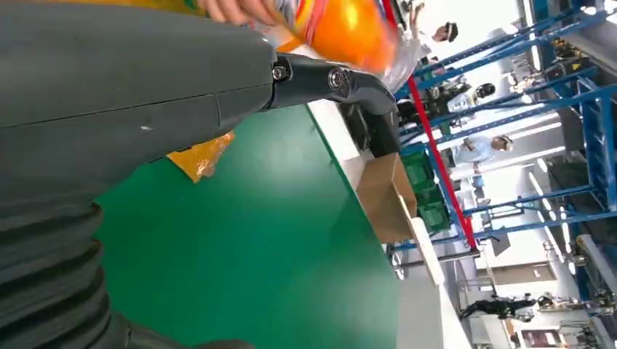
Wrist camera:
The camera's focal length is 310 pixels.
- From this vantage point, how far off is point [172, 329]?
(A) 332 millimetres
(B) 168 millimetres
- (A) 332 millimetres
